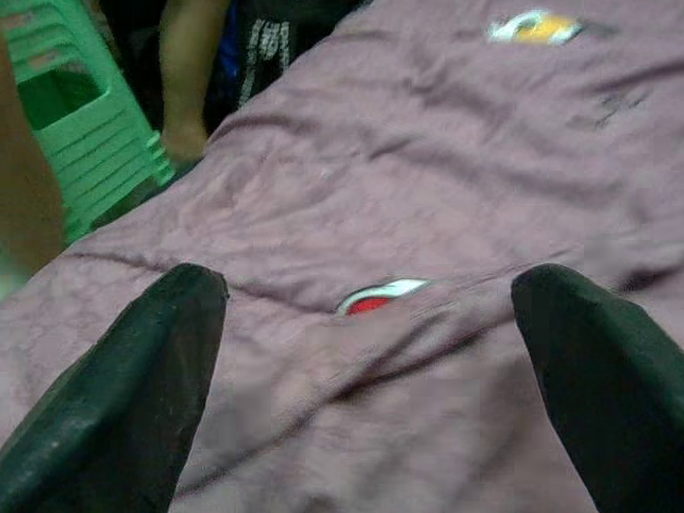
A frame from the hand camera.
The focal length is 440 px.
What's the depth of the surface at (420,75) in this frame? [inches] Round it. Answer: Around 16in
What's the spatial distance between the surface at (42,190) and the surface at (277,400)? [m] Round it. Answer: Around 0.62m
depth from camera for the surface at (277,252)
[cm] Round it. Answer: Around 24cm
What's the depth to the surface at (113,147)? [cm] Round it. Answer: Around 85cm
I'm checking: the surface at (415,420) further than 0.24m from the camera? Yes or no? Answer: No
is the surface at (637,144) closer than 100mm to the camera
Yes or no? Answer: No
